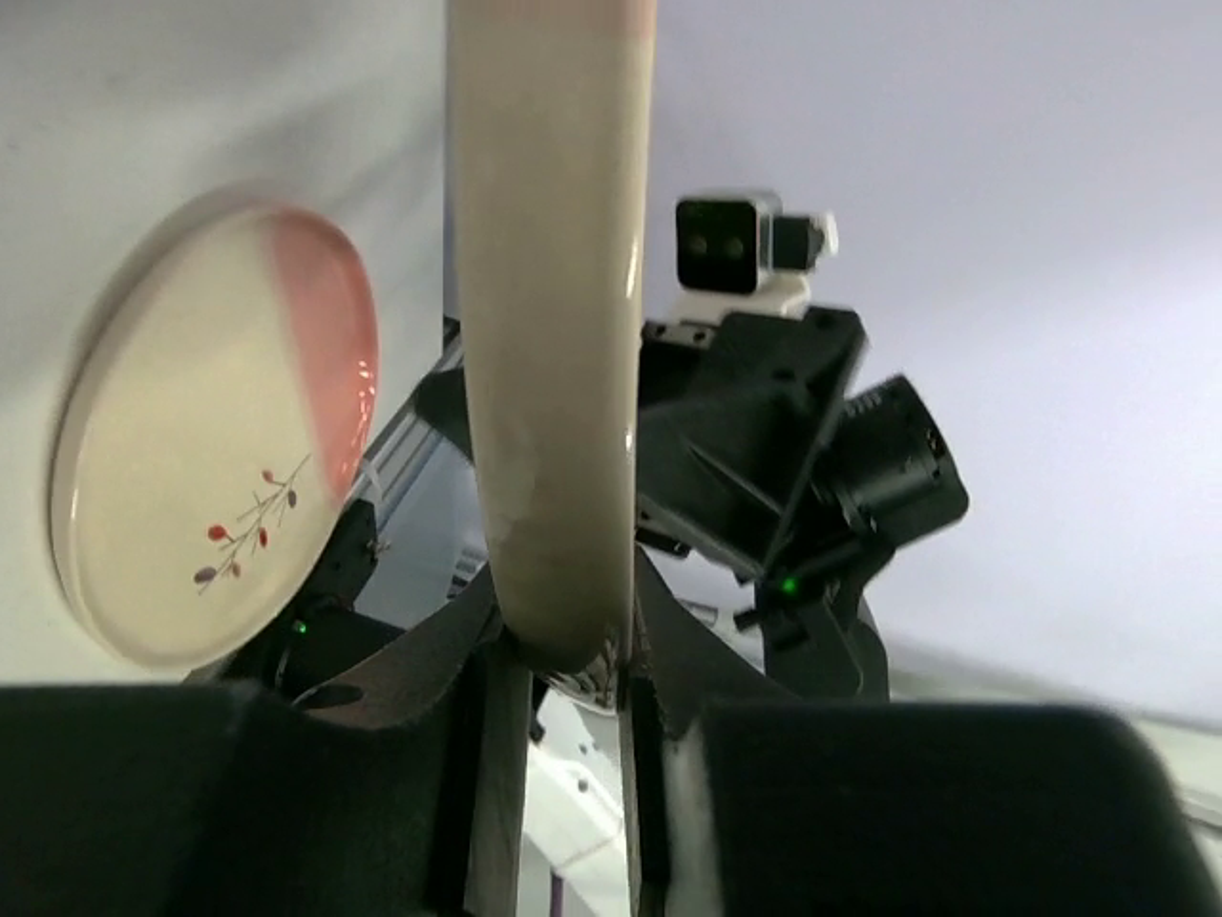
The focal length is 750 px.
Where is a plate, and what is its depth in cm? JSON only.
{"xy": [218, 419], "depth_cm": 31.0}
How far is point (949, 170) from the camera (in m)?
0.451
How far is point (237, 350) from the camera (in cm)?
30.9
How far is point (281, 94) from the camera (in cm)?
29.7
